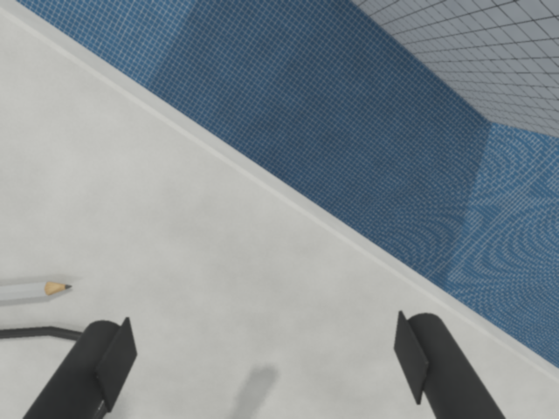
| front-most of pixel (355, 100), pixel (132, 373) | Pixel (132, 373) |
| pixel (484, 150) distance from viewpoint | 1123 mm |
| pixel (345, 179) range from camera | 1145 mm |
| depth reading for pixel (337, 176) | 1142 mm |
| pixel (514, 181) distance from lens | 1163 mm |
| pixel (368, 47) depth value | 1004 mm |
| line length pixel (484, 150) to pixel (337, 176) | 467 mm |
